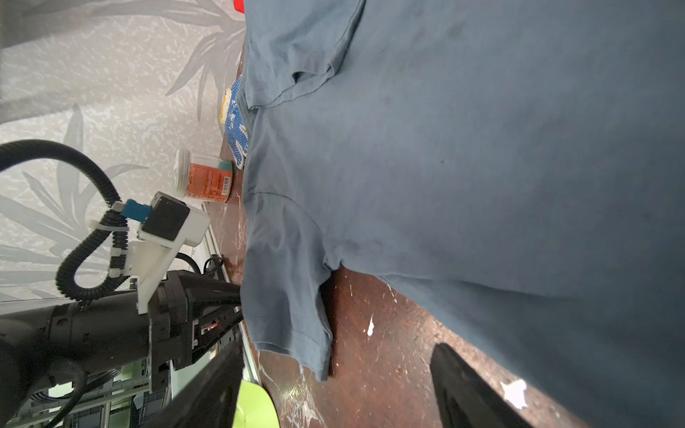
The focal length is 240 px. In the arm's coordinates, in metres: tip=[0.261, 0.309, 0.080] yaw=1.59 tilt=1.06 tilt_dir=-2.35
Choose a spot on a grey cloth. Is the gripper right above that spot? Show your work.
Grey cloth: at (474, 170)
Spot straight below the gripper: (426, 325)
Offset right in the picture ≈ 0.036 m
Offset up in the picture ≈ 0.075 m
Picture right, in the arm's axes = (cos(yaw), sin(yaw)) = (cos(1.59), sin(1.59)) = (-0.019, 1.000)
Picture up, in the arm's axes = (-sin(yaw), cos(yaw)) = (-1.000, -0.019)
Move = offset right × picture right + offset up × picture up = 0.036 × (-0.019, 1.000) + 0.075 × (-1.000, -0.019) = (-0.076, 0.035) m
New position = tip + move = (0.261, 0.309) + (-0.076, 0.035) = (0.185, 0.344) m
Distance to move = √((-0.076)² + 0.035²) = 0.084 m
Lined up (within 0.02 m)? 0.084 ≥ 0.02, so no
